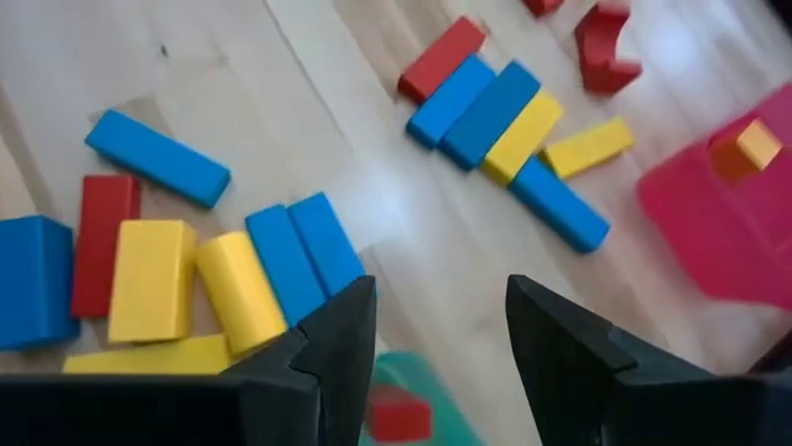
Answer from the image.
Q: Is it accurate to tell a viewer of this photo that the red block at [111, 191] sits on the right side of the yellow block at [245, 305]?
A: no
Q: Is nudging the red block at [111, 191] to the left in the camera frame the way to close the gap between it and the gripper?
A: no
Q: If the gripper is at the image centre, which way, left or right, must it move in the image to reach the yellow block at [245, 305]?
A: left
